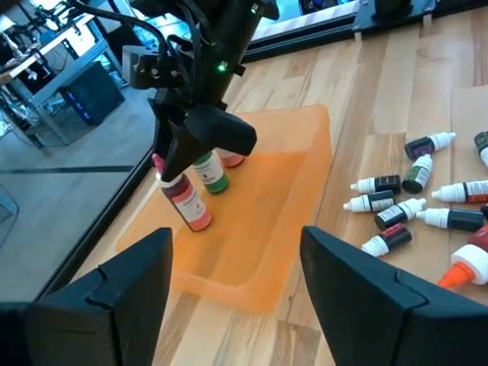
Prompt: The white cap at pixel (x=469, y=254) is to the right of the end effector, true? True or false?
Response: True

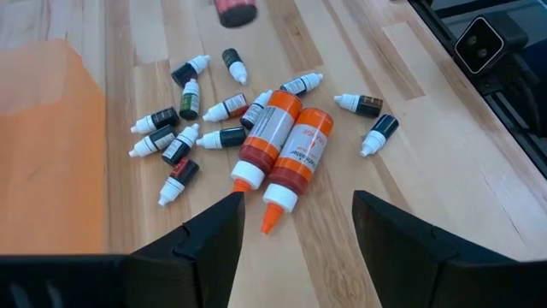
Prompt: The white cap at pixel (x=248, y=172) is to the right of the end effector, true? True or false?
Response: False

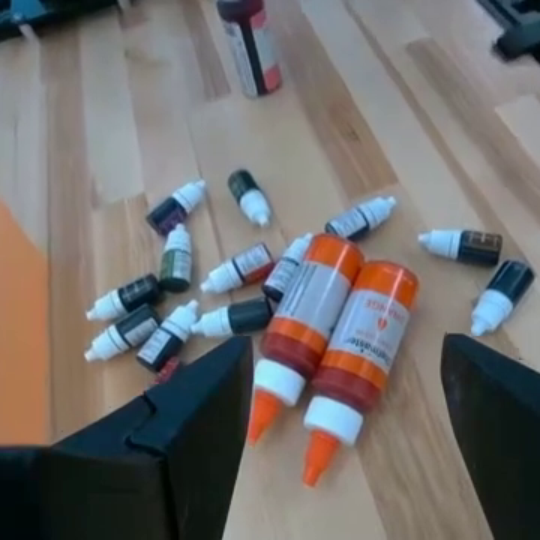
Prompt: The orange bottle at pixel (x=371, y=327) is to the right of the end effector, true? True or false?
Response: True

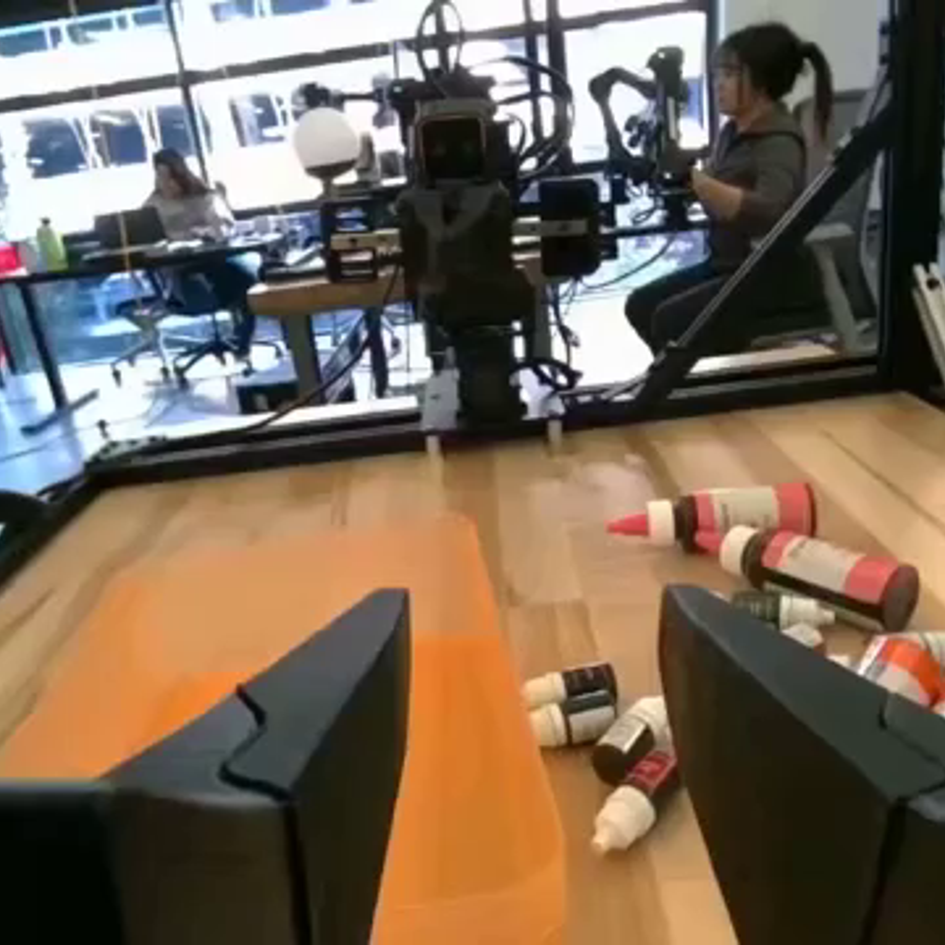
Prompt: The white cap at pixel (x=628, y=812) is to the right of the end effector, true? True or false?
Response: True

